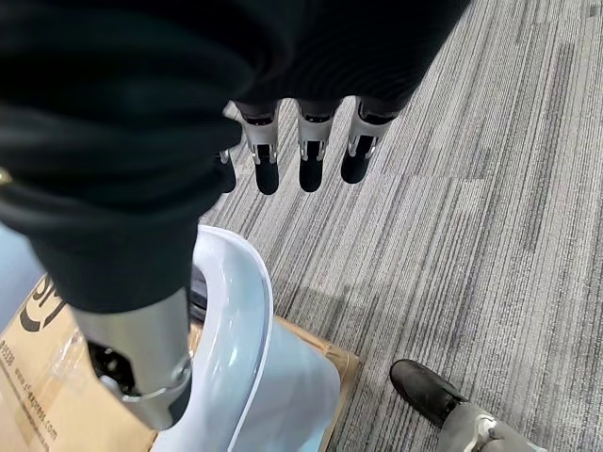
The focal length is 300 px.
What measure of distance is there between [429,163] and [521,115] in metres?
0.21

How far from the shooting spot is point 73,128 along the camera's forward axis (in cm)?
4.4

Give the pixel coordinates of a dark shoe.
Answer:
[423,390]

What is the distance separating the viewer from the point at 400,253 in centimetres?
62.8

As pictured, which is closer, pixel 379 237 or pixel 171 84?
pixel 171 84

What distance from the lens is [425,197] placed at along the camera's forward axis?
656 millimetres

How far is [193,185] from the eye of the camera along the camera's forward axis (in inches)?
2.32

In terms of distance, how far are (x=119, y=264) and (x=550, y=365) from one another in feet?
2.13

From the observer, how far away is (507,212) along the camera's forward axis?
0.58 meters

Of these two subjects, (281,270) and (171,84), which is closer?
(171,84)

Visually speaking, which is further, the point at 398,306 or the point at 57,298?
the point at 398,306

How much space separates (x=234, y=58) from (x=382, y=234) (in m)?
0.65

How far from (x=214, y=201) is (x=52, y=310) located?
0.39 meters

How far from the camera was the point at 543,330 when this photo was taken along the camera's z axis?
19.52 inches

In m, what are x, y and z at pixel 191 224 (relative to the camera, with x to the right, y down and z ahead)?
(-0.020, -0.003, 0.062)

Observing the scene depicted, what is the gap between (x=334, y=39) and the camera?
0.06m

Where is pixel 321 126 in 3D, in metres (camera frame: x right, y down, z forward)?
(0.017, -0.056, 0.147)

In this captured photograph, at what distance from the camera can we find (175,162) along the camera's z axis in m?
0.05
